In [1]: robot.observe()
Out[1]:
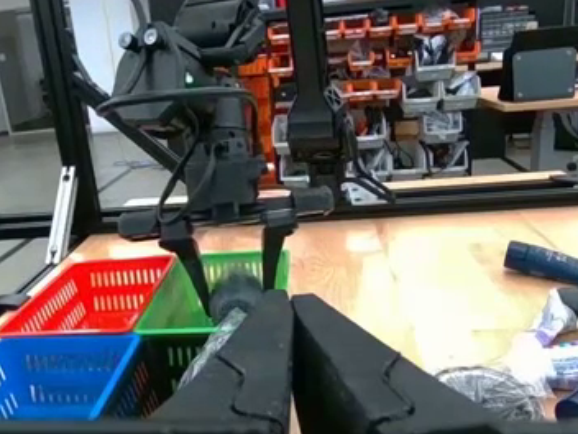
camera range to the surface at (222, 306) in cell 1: 17.0 inches
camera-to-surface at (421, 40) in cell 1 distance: 84.7 inches
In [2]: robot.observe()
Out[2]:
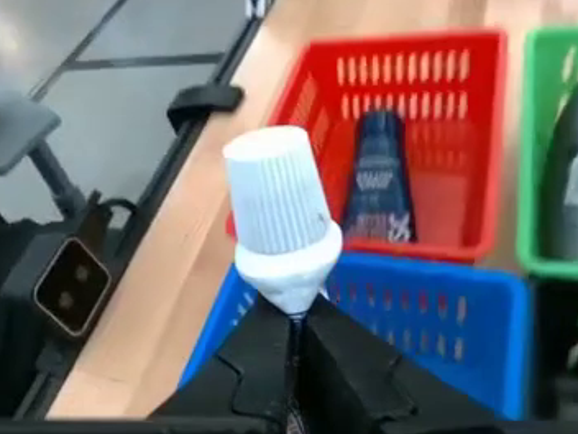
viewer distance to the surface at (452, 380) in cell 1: 14.9 inches
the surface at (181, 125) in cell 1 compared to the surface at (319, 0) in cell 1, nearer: the surface at (181, 125) in cell 1
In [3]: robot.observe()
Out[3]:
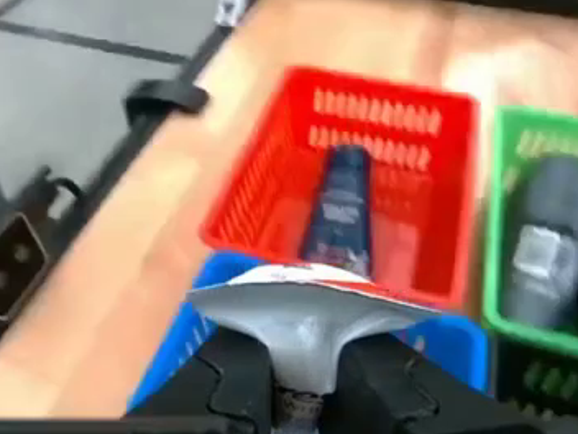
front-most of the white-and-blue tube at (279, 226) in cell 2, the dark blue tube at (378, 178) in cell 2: the white-and-blue tube
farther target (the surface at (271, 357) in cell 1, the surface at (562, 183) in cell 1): the surface at (562, 183) in cell 1
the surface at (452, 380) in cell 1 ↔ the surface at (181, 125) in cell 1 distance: 10.6 inches
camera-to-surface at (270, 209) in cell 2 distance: 3.5 inches
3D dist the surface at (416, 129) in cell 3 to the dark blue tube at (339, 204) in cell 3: 3.1 inches
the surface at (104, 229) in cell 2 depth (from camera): 12.3 inches
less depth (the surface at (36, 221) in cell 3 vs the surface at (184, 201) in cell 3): the surface at (36, 221) in cell 3
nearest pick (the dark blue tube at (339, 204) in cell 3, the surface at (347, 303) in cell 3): the surface at (347, 303) in cell 3
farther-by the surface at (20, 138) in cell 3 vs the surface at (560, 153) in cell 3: 50.4 inches
